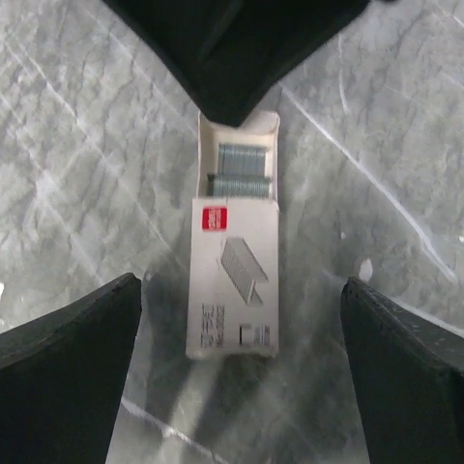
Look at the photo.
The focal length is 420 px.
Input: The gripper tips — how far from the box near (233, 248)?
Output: 0.5 in
